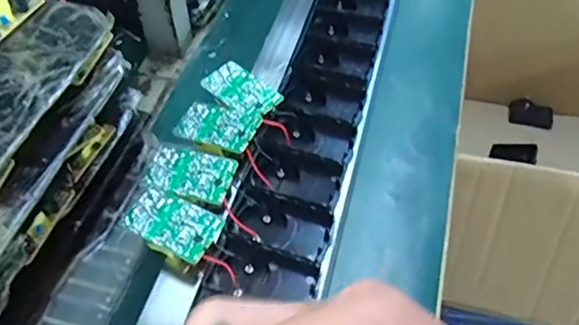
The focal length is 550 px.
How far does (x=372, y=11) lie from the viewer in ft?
1.80

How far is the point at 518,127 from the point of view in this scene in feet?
3.08

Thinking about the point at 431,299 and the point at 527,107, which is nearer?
the point at 431,299

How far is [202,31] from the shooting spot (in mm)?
639

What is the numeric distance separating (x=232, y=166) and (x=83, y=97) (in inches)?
4.66

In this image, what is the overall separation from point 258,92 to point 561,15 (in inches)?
25.65

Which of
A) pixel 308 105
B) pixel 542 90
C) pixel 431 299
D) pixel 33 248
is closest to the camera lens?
pixel 33 248

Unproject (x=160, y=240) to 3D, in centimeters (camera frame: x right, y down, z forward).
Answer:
(-8.5, 5.2, 36.6)

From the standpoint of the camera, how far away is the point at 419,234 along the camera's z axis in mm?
472

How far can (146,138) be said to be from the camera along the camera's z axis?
1.714 ft

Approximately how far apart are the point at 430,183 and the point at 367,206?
0.233 feet

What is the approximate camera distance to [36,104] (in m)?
0.35

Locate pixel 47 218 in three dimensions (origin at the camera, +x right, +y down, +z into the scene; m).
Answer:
(-0.174, 0.040, 0.397)

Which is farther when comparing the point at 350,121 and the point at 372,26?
the point at 372,26

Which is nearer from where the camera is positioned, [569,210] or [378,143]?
[378,143]

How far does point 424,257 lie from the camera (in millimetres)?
460

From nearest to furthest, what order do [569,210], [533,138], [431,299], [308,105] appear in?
[431,299] → [308,105] → [569,210] → [533,138]

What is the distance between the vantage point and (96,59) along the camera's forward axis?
0.42 metres

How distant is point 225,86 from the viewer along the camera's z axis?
45.5 centimetres

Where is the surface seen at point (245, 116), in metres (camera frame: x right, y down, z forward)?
(-0.035, -0.036, 0.432)

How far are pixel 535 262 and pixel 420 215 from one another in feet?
0.71

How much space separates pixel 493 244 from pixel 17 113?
1.635ft
